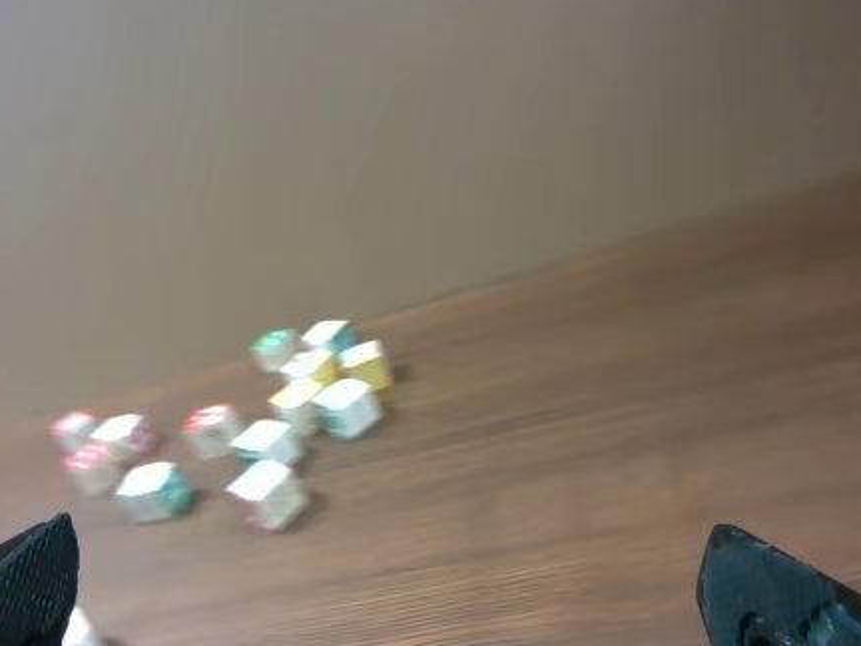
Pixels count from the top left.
Query: How far forward, along the gripper's axis, is the pale wooden figure-eight cube at (216, 425) from the tips of the jaws?
(1) 353 mm
(2) 163 mm
Result: (1)
Query: how far ahead along the gripper direction is the ringed cube at (268, 489)
(1) 476 mm
(2) 250 mm
Result: (2)
Query: Relative to my fingertips, how far to the side is the pale wooden figure-eight cube at (216, 425)?
(1) left: 138 mm
(2) right: 138 mm
Result: (1)
Query: To center the gripper on the ringed cube at (268, 489), go left or right?
(1) right
(2) left
Result: (2)
